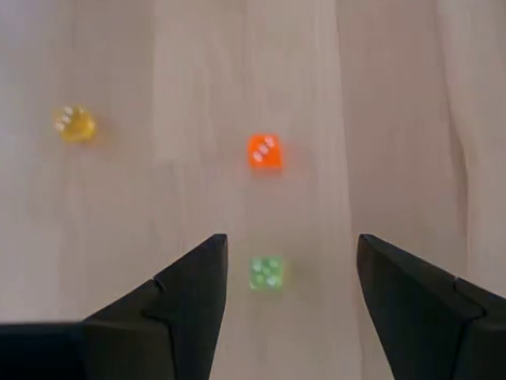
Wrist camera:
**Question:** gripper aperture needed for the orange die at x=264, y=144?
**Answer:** Roughly 1.5 cm.

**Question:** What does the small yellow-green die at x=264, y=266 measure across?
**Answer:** Roughly 1.5 cm.

